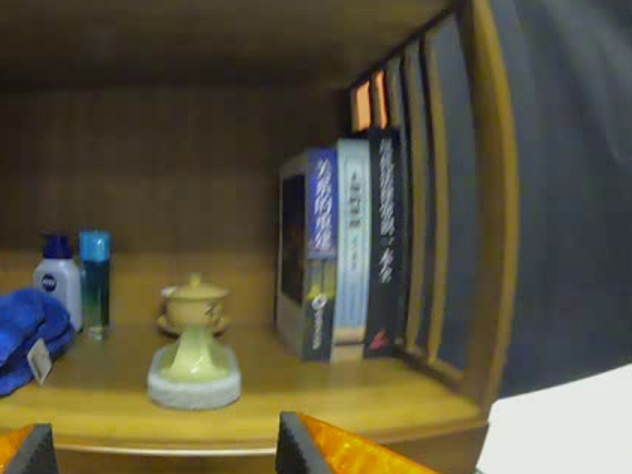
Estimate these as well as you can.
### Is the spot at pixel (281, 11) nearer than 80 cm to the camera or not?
yep

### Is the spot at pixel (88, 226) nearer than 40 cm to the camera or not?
nope

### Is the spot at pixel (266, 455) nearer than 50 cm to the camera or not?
yep

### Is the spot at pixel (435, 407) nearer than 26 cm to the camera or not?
nope

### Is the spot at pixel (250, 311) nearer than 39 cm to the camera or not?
nope

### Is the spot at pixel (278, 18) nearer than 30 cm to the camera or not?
nope

